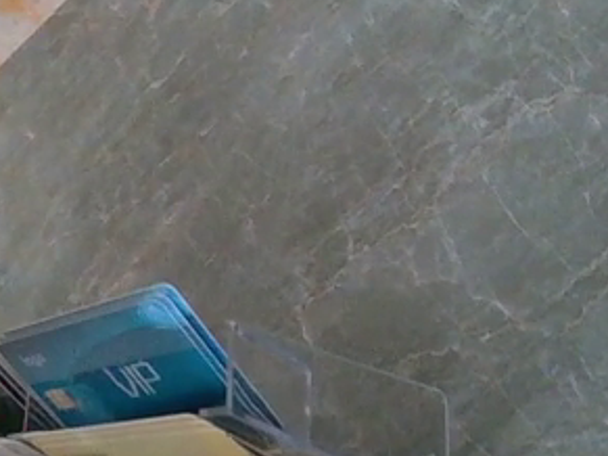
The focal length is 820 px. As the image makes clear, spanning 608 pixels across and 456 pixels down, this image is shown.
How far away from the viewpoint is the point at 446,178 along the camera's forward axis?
30.2 cm

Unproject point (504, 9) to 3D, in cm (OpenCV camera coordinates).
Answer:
(7.3, -8.0, 30.9)

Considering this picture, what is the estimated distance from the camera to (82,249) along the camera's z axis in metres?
0.465

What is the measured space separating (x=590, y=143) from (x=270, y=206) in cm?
14.4

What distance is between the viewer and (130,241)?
0.433 meters

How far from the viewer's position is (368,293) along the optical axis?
309mm

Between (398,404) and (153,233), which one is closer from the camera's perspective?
(398,404)

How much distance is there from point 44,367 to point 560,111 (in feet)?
0.617

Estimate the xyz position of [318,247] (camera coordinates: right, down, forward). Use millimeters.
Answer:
(6, 8, 335)

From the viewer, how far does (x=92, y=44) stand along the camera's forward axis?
537mm

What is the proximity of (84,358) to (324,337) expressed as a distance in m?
0.107

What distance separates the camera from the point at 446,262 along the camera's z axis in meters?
0.290

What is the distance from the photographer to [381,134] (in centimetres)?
33.1

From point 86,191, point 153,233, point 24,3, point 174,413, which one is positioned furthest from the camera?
point 24,3

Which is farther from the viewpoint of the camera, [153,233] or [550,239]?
[153,233]

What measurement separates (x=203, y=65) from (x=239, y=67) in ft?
0.107

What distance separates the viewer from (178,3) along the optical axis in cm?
47.6

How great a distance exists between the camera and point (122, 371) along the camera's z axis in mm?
233

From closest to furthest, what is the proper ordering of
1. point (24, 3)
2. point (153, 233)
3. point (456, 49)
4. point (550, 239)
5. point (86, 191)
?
point (550, 239), point (456, 49), point (153, 233), point (86, 191), point (24, 3)

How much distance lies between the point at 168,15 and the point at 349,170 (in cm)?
20.3

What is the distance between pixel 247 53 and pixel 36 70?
24.7 centimetres

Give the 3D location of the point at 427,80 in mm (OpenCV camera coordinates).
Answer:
(47, -57, 324)
